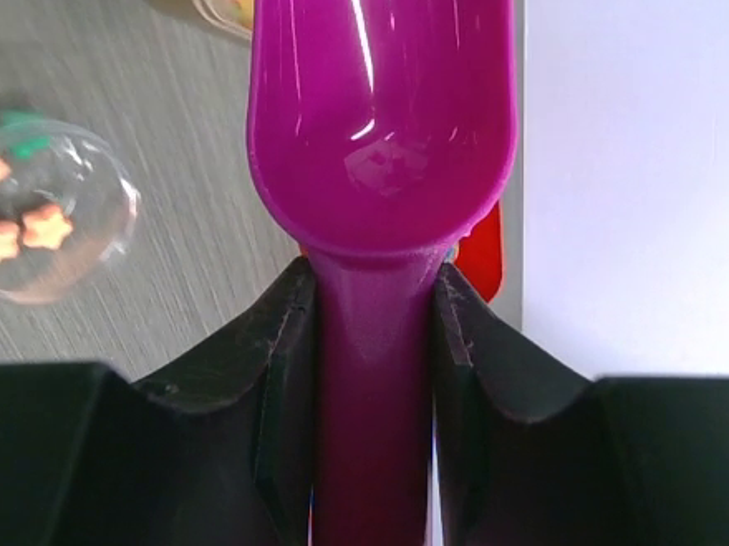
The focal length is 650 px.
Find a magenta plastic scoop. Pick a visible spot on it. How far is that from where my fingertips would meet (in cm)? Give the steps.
Where the fingertips would meet: at (377, 270), depth ≈ 14.9 cm
Magenta plastic scoop: at (381, 110), depth ≈ 12.5 cm
Forward = object depth − fingertip depth = 12.5 − 14.9 = -2.4 cm
Right of the fingertips ≈ 0.1 cm
Down from the fingertips ≈ -3.4 cm
Straight-line distance = √(forward² + right² + down²) = √((-2.4)² + 0.1² + (-3.4)²) = 4.2 cm
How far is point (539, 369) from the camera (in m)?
0.080
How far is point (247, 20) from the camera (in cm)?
39.0
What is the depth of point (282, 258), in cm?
48.8
